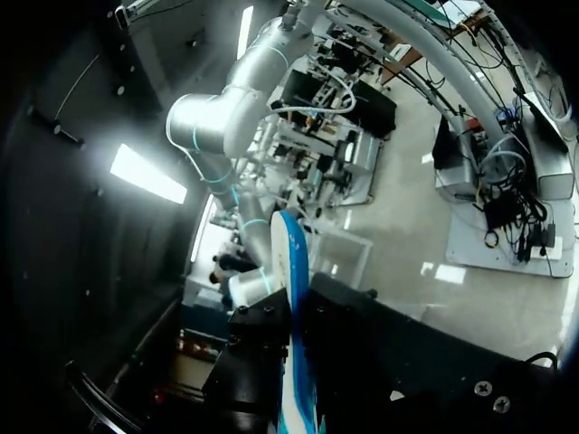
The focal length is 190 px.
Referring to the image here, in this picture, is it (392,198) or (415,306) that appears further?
(392,198)

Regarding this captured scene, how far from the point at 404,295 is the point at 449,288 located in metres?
0.331

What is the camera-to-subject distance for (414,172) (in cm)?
125.8

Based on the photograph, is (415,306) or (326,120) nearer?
(415,306)

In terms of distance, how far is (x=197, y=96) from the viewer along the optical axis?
0.906 feet

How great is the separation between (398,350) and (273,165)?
3.674 metres

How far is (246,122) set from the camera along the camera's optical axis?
0.302 m

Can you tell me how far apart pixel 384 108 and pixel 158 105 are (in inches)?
112.13

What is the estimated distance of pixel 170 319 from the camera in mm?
3228

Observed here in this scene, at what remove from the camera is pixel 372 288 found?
1.331m

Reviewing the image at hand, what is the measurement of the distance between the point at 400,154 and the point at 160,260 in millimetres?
4717

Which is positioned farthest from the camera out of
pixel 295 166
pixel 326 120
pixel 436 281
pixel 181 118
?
pixel 295 166

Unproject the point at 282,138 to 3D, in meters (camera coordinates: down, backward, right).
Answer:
(-0.923, -1.981, -0.132)

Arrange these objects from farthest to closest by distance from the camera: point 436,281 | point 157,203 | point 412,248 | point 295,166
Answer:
point 295,166 → point 157,203 → point 412,248 → point 436,281

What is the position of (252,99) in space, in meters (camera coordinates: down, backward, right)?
(-0.222, -0.287, -0.075)

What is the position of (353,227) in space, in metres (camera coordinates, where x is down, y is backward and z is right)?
(0.057, -1.919, 0.607)

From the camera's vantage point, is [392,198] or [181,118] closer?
[181,118]

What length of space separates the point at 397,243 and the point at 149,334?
4.118 meters

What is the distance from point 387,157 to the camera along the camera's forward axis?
165.7 cm

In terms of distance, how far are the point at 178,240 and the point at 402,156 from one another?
15.311 feet

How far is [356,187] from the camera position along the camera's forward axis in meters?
1.943

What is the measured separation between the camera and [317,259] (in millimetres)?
2453

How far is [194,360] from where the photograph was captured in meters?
2.736
